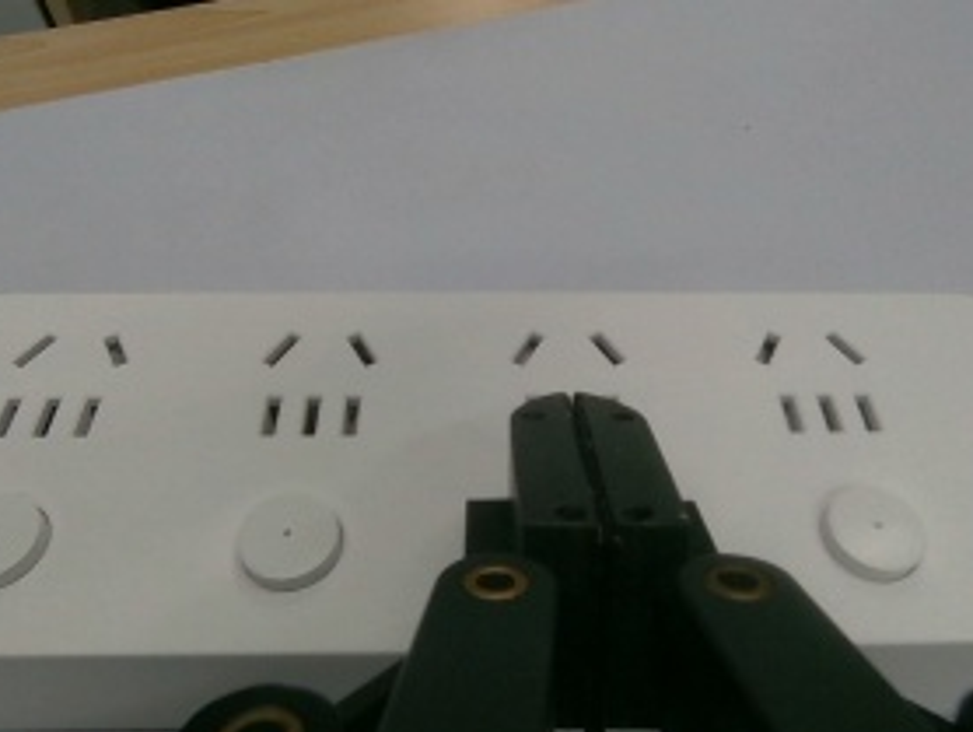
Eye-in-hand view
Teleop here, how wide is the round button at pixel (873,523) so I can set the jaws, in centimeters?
1.4

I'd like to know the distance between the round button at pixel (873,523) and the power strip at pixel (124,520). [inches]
4.2

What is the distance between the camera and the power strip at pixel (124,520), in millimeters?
109

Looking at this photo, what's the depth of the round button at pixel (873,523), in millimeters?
109

